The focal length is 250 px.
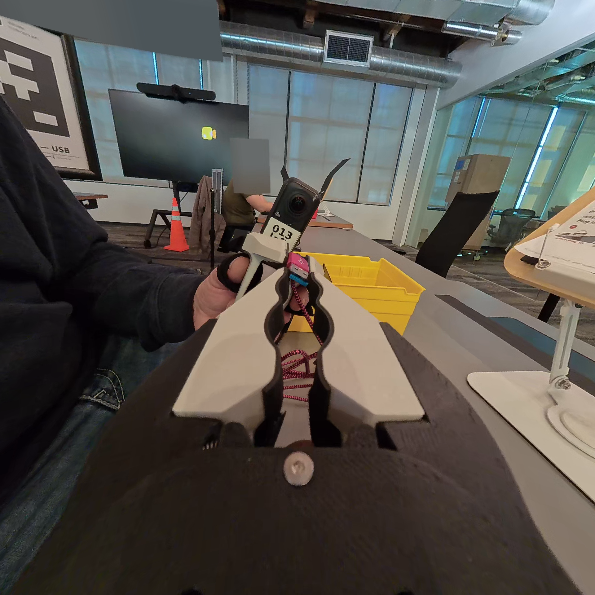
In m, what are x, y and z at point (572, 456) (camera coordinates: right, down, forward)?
(0.287, 0.165, 0.260)

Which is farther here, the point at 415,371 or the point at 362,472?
the point at 415,371

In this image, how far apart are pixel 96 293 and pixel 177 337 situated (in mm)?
122

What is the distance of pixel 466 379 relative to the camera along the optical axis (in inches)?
14.55

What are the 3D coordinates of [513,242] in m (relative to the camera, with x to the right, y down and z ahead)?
(4.277, -1.085, 4.953)

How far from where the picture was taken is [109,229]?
14.502 feet

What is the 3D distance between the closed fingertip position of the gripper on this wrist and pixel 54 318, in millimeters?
272

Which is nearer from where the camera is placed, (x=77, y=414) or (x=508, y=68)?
(x=77, y=414)

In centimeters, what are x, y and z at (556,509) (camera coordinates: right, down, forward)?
(22.4, 18.3, 21.6)

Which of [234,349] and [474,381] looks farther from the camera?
[474,381]

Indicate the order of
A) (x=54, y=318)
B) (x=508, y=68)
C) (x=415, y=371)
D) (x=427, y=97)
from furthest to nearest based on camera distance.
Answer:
(x=427, y=97), (x=508, y=68), (x=54, y=318), (x=415, y=371)

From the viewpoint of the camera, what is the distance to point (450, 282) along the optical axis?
32.54 inches

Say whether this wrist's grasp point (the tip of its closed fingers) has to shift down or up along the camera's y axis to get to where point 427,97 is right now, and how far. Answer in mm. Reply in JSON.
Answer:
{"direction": "up", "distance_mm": 3566}

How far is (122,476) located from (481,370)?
477 mm

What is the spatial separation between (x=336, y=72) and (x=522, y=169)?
4.04 m

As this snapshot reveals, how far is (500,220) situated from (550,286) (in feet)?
20.13

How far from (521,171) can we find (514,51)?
2.67m

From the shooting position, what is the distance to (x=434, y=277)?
0.87 m

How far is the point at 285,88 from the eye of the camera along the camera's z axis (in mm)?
4399

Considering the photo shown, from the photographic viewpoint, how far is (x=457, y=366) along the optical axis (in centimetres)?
39.7

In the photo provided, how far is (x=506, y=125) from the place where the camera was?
460.8 centimetres

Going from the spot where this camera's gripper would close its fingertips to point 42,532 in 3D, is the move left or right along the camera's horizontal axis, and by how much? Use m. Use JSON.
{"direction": "left", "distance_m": 0.207}

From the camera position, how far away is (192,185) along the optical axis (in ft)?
11.61

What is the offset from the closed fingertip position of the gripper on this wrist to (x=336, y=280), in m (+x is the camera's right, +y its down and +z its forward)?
(0.096, -0.026, 0.460)

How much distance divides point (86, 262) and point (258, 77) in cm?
548.4

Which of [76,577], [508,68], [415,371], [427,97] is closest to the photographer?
[76,577]

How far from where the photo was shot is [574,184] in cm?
474.4
